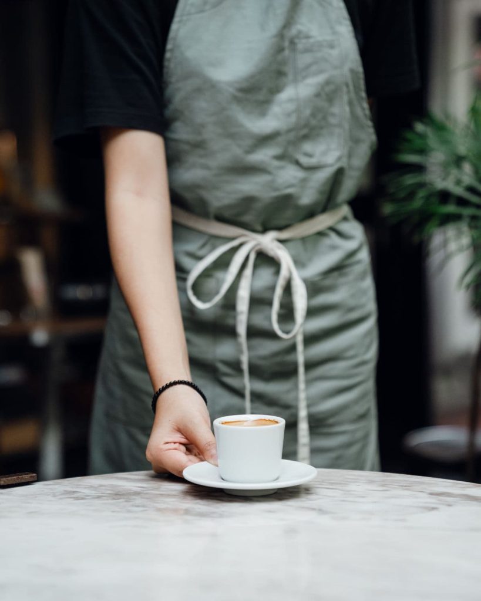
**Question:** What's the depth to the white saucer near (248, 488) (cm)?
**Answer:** 108.3 cm from the camera.

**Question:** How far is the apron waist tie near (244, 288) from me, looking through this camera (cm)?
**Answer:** Its depth is about 146.7 cm.

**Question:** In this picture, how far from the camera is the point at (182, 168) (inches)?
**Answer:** Close to 57.8 in.

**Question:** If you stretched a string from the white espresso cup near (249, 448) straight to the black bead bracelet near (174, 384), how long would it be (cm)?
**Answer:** Estimated: 17.4 cm.

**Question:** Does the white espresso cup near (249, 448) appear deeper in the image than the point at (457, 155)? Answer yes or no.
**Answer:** No

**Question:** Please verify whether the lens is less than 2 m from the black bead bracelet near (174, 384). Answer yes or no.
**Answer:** Yes

